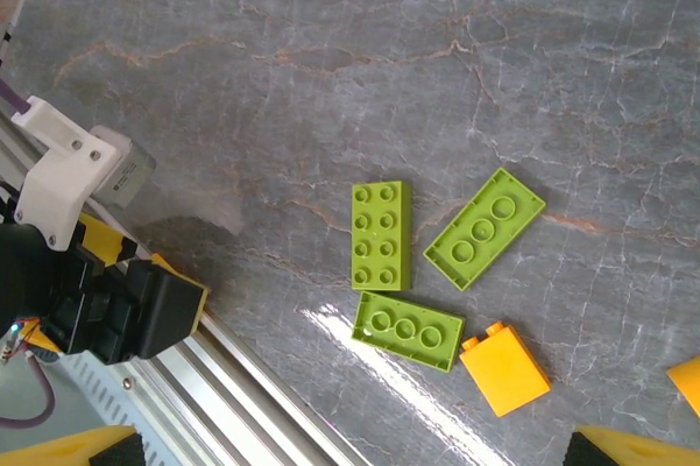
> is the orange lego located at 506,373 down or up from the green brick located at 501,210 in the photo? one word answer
Down
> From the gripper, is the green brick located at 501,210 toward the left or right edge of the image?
Right
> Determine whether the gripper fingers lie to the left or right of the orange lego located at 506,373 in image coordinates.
Left
